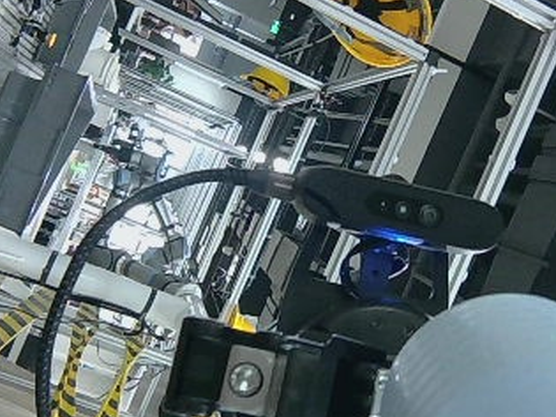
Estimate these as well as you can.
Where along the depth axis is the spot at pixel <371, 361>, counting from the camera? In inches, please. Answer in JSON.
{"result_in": 10.6}
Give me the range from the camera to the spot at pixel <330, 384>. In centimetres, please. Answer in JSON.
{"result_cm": 24.9}
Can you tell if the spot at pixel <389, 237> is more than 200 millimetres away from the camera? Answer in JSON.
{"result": true}
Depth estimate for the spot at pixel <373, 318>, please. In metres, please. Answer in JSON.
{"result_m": 0.299}
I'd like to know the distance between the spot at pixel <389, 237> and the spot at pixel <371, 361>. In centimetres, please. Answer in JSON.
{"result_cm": 6.4}
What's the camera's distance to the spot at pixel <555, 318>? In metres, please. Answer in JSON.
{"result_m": 0.166}
